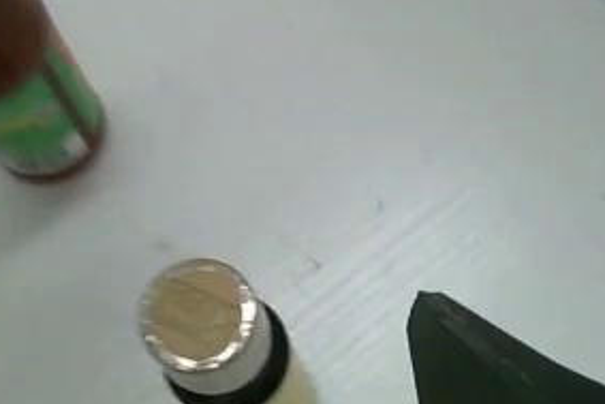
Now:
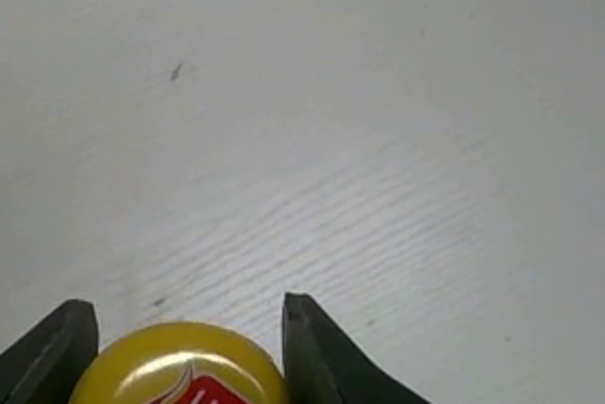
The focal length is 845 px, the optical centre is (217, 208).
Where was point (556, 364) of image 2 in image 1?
[328, 30]
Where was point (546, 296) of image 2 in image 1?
out of view
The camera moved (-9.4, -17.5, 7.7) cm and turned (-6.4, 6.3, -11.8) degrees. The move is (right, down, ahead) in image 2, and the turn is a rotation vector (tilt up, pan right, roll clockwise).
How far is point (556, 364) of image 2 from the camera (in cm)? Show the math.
In image 1: (328, 30)
Lens distortion: small
With the camera's turn undone = (328, 30) rotated by (6.4, -6.3, 11.8) degrees = (281, -51)
Disparity in y = -51 − 364 = -415 px
Pixels from centre = -51 − 208 = -259 px
Depth = (focal length × move down − pixels from centre × move ahead) ÷ disparity = (845 × (-17.5) − (-259) × 7.7) ÷ (-415) = (-14787.5 − (-1994.3)) ÷ (-415) = -12793.2 ÷ (-415) = 30.8 cm
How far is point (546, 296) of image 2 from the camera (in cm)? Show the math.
In image 1: out of view, so can't triangulate
Depth ≈ 31.3 cm
